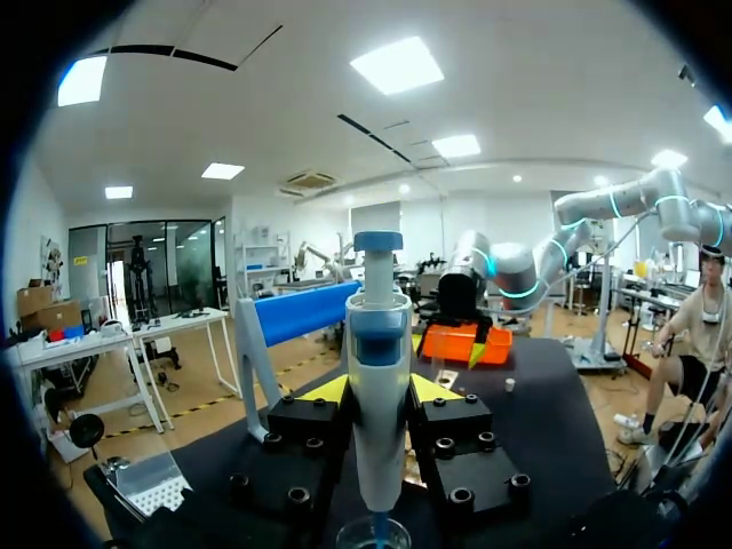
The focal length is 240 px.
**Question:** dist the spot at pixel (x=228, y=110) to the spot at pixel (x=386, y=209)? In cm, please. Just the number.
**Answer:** 488.7

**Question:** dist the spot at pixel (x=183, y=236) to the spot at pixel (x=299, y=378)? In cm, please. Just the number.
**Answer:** 470.2

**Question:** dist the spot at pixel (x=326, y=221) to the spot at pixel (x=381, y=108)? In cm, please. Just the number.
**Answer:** 457.5

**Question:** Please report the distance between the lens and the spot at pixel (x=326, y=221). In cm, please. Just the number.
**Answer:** 633.6

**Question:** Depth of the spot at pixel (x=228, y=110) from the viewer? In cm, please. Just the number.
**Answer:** 154.0

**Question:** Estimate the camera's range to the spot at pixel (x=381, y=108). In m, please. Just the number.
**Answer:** 1.991

